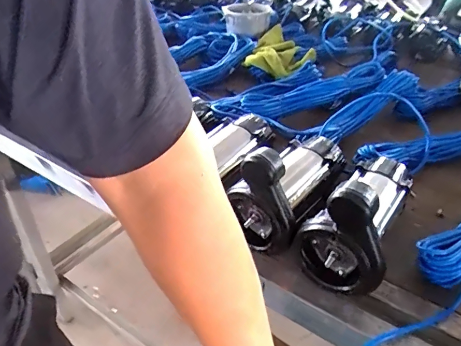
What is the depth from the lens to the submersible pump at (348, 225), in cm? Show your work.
Opposite edges: (382, 156), (340, 293)
Actual size across the line of sight ≈ 21.2 cm
Size in pixels = √((382 − 340)² + (293 − 156)²) = 143 px
Focal length ≈ 400 px
Depth = focal length × actual size ÷ size in pixels = 400 × 21.2 ÷ 143 = 59.3 cm
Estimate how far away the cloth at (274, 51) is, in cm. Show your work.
Opposite edges: (269, 29), (314, 61)
Actual size across the line of sight ≈ 15.9 cm
Size in pixels = √((314 − 269)² + (61 − 29)²) = 55 px
Depth = focal length × actual size ÷ size in pixels = 400 × 15.9 ÷ 55 = 115.6 cm
